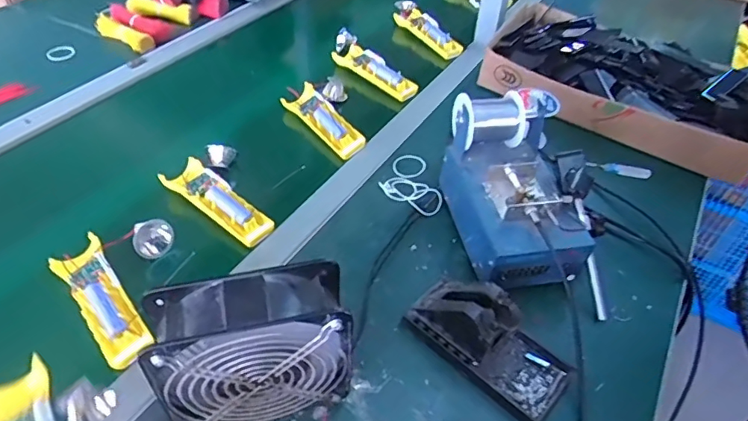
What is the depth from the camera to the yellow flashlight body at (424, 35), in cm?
96.0
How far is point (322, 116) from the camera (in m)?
0.736
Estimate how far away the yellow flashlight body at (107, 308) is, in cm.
51.5
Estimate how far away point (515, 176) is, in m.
0.523
